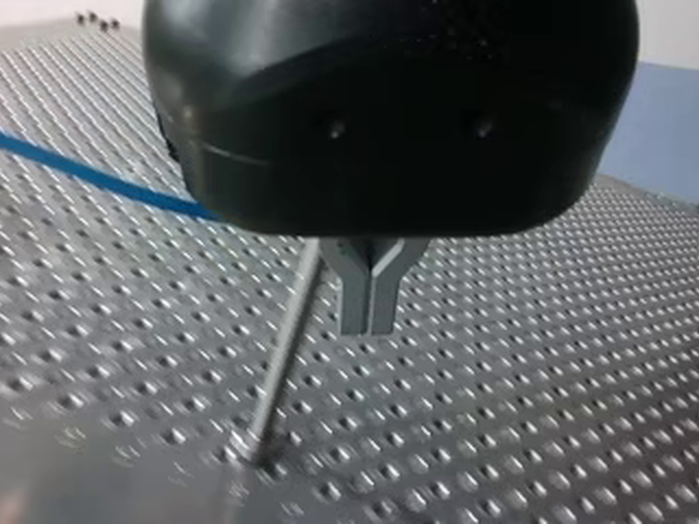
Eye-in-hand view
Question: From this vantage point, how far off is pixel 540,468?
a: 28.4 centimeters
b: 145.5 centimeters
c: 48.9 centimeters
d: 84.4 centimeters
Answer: a: 28.4 centimeters

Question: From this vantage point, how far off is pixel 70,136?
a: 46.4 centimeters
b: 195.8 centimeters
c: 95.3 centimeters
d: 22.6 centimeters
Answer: a: 46.4 centimeters

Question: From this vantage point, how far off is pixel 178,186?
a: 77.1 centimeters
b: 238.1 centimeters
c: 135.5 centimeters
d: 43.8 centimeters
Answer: d: 43.8 centimeters

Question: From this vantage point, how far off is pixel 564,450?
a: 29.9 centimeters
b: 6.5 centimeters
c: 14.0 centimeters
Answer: a: 29.9 centimeters

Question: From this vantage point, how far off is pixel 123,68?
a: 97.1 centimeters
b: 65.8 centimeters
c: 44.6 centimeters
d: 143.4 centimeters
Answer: b: 65.8 centimeters

